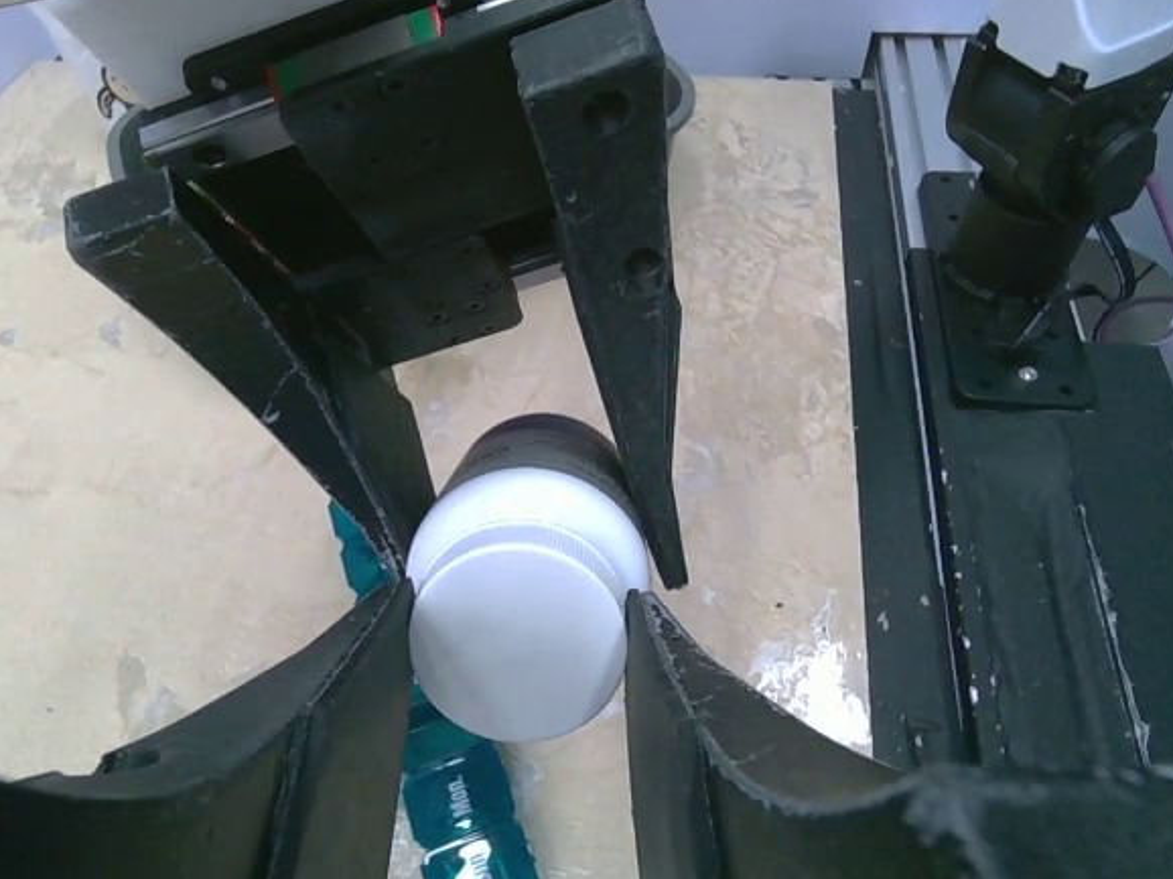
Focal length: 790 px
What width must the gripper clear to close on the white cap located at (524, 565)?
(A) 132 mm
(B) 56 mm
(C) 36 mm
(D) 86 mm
C
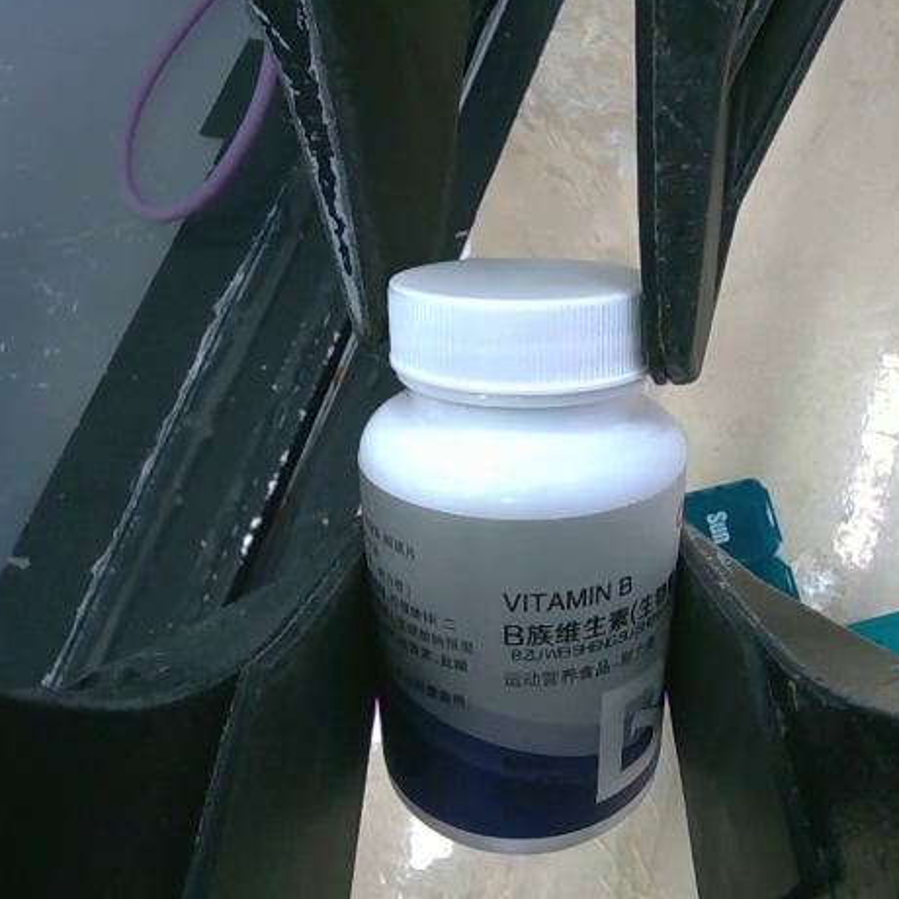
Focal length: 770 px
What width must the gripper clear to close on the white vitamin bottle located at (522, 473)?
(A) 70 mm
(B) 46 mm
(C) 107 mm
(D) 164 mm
B
